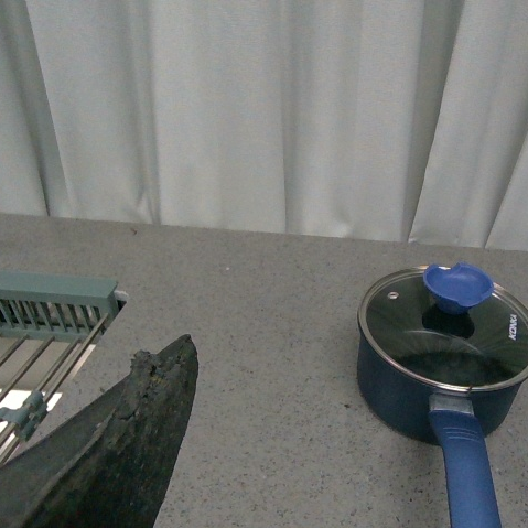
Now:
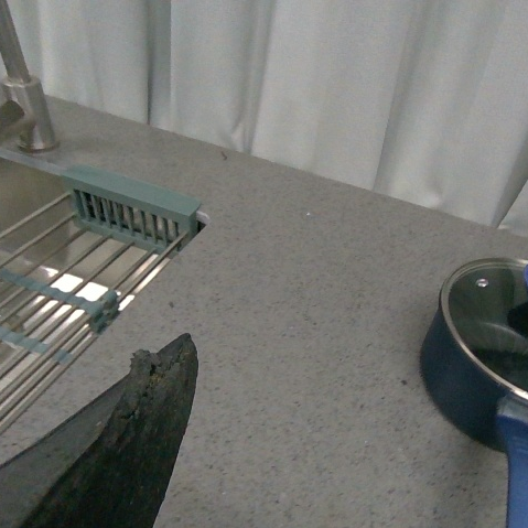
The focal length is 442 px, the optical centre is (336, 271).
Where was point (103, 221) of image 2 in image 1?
[15, 323]
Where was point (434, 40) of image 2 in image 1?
[307, 88]
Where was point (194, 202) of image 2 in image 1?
[110, 282]
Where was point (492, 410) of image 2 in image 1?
[426, 409]
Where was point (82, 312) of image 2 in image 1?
[6, 423]
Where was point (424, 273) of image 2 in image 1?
[348, 299]
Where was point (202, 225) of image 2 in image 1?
[122, 303]
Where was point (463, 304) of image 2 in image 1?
[380, 319]
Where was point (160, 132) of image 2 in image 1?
[62, 221]
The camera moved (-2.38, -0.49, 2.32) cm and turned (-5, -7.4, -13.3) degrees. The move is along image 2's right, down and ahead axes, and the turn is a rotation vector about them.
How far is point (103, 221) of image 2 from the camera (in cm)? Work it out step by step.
Match in image 1: (15, 323)
Lens distortion: small
Without the rotation = (15, 323) rotated by (5, 7.4, 13.3) degrees = (96, 219)
Disparity in x = 96 - 103 = -7 px, too small to triangulate
Estimated depth: about 61.1 cm
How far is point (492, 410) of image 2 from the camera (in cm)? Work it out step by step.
Match in image 1: (426, 409)
Lens distortion: small
Without the rotation = (426, 409) rotated by (5, 7.4, 13.3) degrees = (453, 395)
Disparity in x = 453 - 492 = -39 px
Pixels from centre = 453 - 336 = 117 px
Depth = (focal length * move right - pixels from centre * move ahead) / disparity = (442 * (-2.38) - 117 * 2.32) / (-39) = (-1051.96 - 271.44) / (-39) = -1323.4 / (-39) = 33.9 cm
